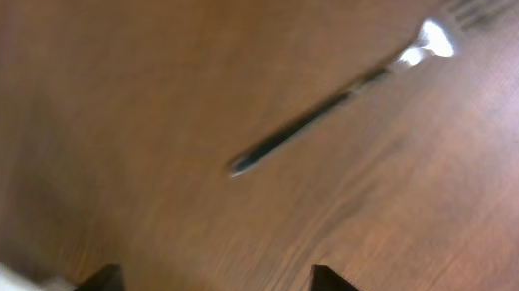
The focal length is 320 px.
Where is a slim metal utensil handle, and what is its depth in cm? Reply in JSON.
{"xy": [265, 147], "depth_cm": 23.6}
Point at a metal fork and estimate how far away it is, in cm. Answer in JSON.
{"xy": [479, 3], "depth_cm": 18.9}
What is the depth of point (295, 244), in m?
0.25
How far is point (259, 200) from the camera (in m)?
0.24
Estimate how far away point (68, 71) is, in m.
0.26
